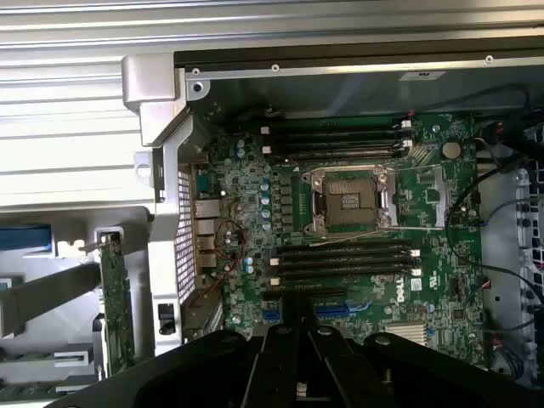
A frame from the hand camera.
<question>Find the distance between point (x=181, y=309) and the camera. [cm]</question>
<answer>about 21.7 centimetres</answer>
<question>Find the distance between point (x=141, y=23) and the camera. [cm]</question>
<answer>about 37.5 centimetres</answer>
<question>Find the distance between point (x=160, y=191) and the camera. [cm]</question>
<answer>about 22.4 centimetres</answer>
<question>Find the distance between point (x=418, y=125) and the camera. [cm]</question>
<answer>about 36.7 centimetres</answer>
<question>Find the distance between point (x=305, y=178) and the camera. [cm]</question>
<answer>about 36.1 centimetres</answer>
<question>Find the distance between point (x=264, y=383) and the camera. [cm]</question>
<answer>about 7.5 centimetres</answer>
